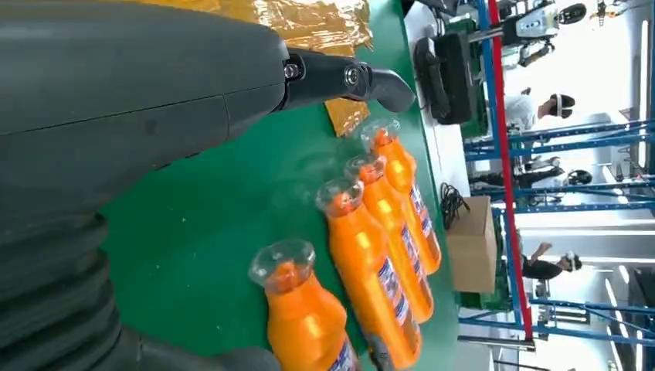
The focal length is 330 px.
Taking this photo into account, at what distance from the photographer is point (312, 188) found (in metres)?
0.427

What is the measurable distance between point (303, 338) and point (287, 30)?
1.125 ft

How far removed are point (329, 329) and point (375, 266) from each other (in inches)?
4.80

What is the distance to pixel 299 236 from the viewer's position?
15.52 inches

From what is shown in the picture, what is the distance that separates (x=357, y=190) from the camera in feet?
1.358

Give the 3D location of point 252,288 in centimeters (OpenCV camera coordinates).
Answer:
(-7.9, 9.9, 32.2)

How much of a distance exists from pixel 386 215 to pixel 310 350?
223 mm

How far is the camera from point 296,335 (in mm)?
306

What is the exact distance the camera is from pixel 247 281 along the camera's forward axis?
315mm

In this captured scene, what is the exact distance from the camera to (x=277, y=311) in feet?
1.012

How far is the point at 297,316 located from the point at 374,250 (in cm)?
14.3

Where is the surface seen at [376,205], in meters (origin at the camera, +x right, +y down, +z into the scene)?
(0.060, 0.025, 0.473)

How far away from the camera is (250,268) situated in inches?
12.36

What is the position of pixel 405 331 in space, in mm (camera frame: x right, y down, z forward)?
(99, 200, 458)

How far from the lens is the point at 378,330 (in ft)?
1.459

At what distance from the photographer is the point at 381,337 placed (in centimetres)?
44.8
